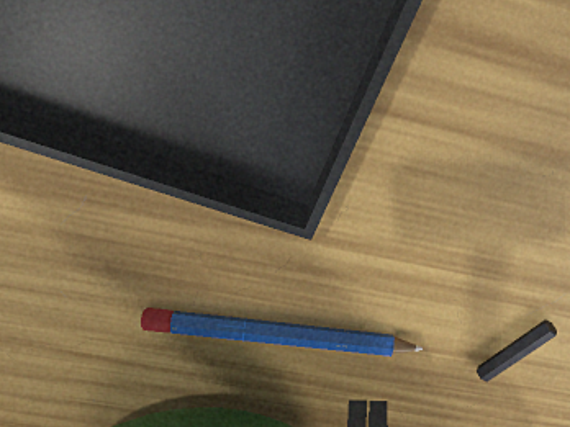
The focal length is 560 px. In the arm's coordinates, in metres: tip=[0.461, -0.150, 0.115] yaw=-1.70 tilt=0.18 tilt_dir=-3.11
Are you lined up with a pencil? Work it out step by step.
Pencil: at (272, 332)
Spot straight below the gripper: (363, 240)
Offset right in the picture ~ -0.039 m
Offset up in the picture ~ -0.043 m
Picture right, in the arm's axes = (cos(yaw), sin(yaw)) = (cos(-1.70), sin(-1.70)) = (-0.129, -0.992)
Picture up, in the arm's axes = (-sin(yaw), cos(yaw)) = (0.992, -0.129)
Move = offset right * picture right + offset up * picture up = -0.039 * (-0.129, -0.992) + (-0.043) * (0.992, -0.129) = (-0.038, 0.044) m
New position = tip + move = (0.461, -0.150) + (-0.038, 0.044) = (0.423, -0.106) m
Length of the move = sqrt((-0.038)**2 + 0.044**2) = 0.058 m
Lined up (within 0.02 m)? 0.058 >= 0.02, so no
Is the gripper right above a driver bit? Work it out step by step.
Driver bit: at (516, 350)
Spot straight below the gripper: (363, 240)
Offset right in the picture ~ 0.068 m
Offset up in the picture ~ -0.059 m
Picture right, in the arm's axes = (cos(yaw), sin(yaw)) = (cos(-1.70), sin(-1.70)) = (-0.129, -0.992)
Picture up, in the arm's axes = (-sin(yaw), cos(yaw)) = (0.992, -0.129)
Move = offset right * picture right + offset up * picture up = 0.068 * (-0.129, -0.992) + (-0.059) * (0.992, -0.129) = (-0.067, -0.060) m
New position = tip + move = (0.461, -0.150) + (-0.067, -0.060) = (0.394, -0.210) m
Length of the move = sqrt((-0.067)**2 + (-0.060)**2) = 0.090 m
Lined up (within 0.02 m)? 0.090 >= 0.02, so no
